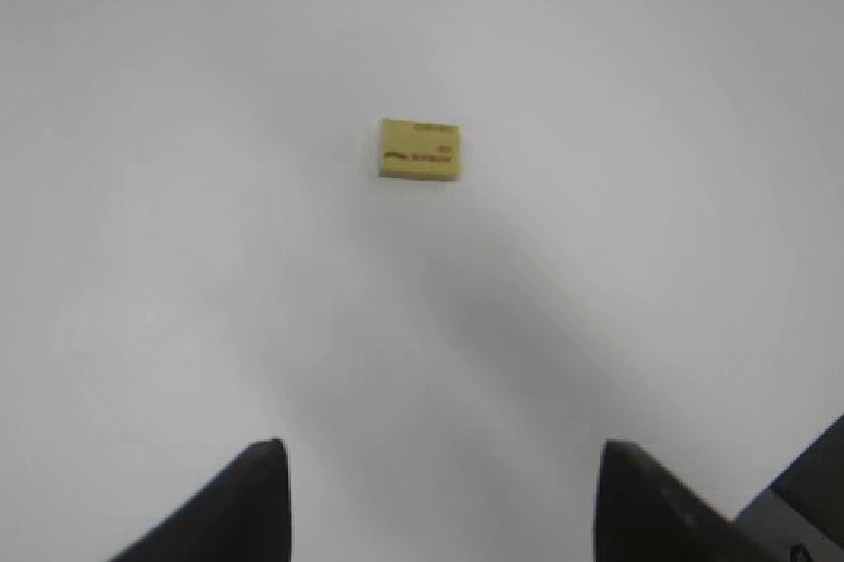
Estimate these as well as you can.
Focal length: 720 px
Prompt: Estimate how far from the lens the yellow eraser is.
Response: 28.9cm

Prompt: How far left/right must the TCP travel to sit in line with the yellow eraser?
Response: Left: 0.7cm

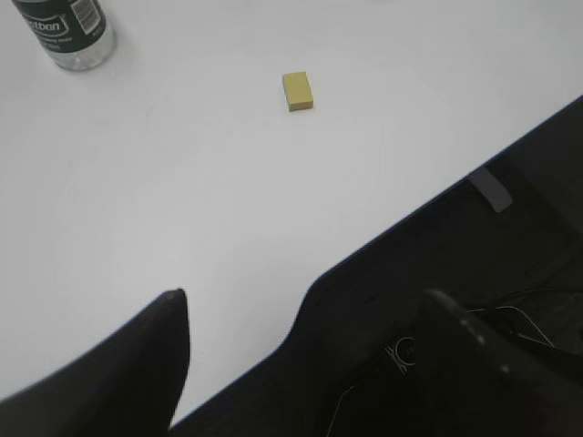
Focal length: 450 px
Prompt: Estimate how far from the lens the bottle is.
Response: 35.8cm

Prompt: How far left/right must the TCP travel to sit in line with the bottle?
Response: Left: 17.6cm

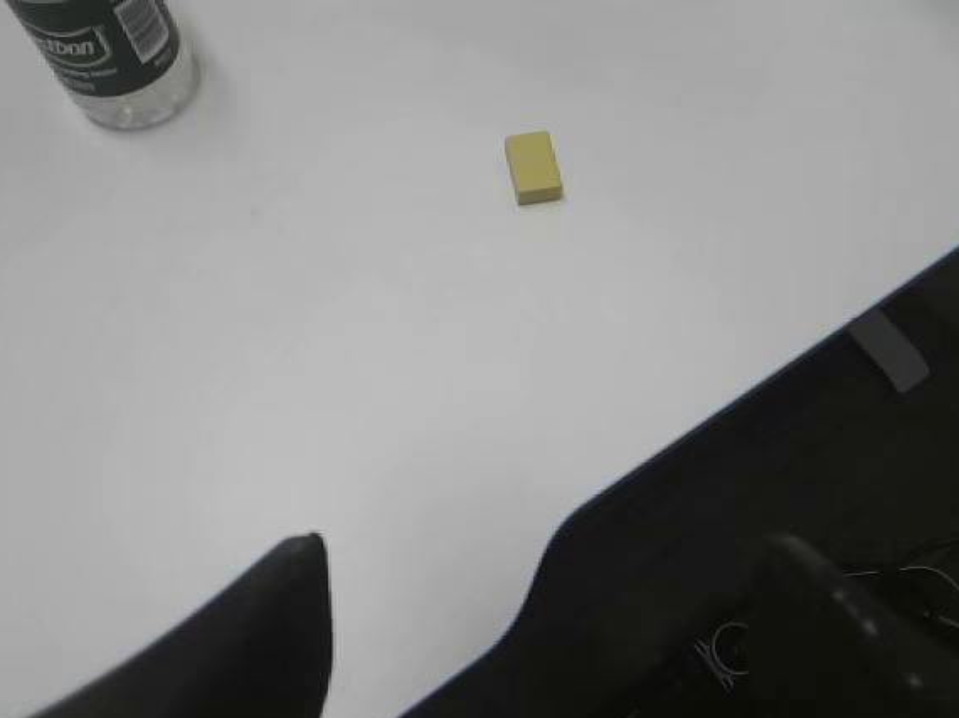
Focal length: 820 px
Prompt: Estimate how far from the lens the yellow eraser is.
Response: 37.8cm

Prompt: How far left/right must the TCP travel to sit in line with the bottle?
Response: Left: 17.5cm

